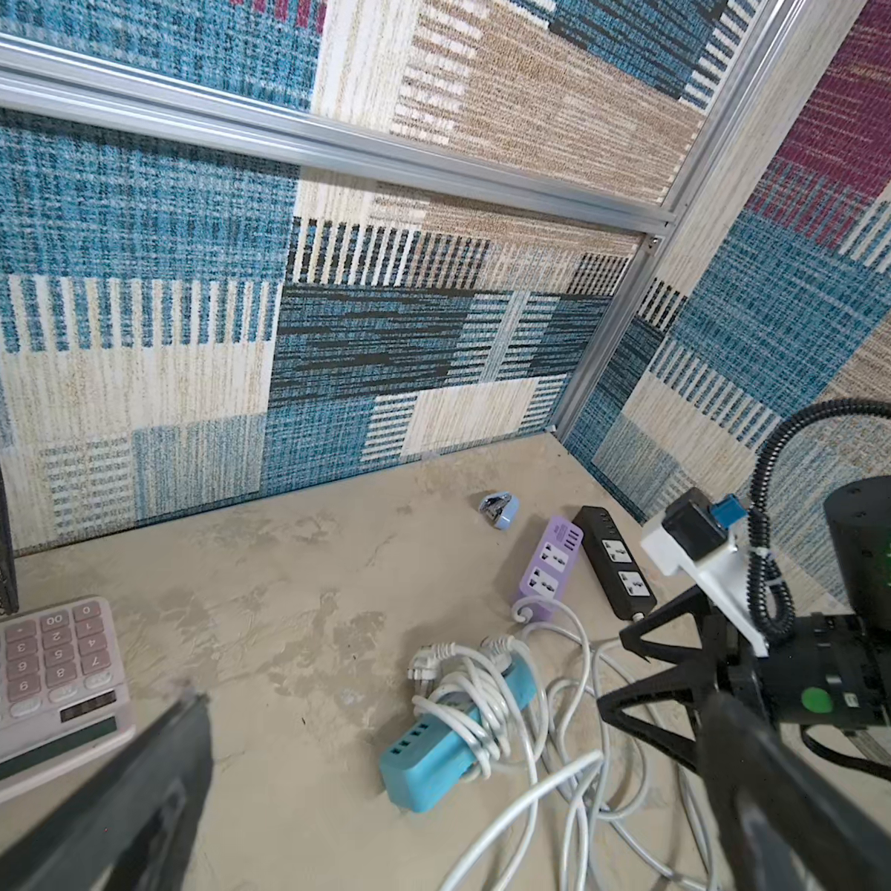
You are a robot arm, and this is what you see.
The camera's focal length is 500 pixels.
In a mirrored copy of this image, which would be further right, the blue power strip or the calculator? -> The calculator.
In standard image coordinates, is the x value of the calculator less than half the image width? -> Yes.
